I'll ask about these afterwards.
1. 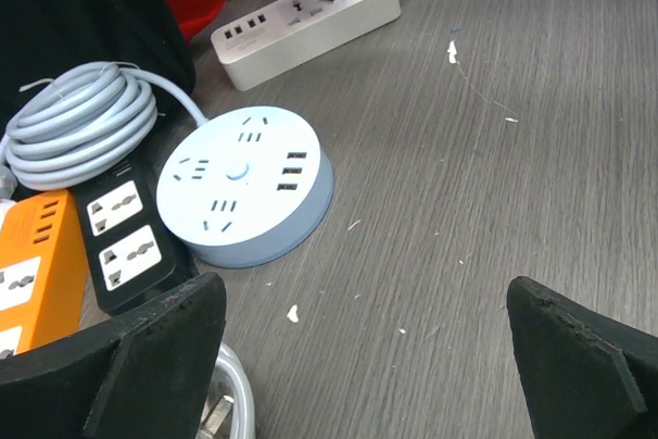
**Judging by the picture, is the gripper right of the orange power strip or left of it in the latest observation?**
Right.

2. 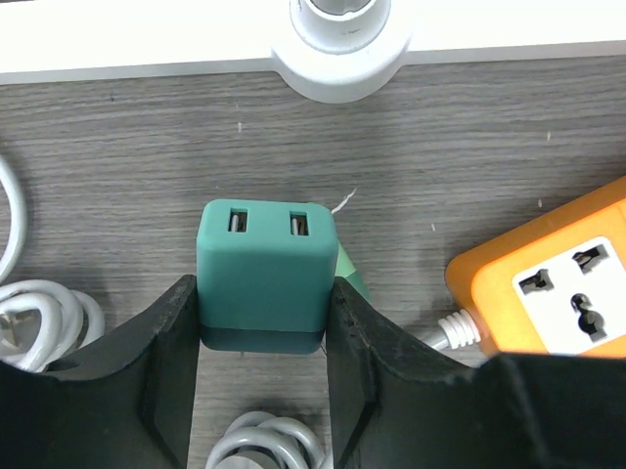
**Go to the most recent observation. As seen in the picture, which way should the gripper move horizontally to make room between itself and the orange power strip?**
Left.

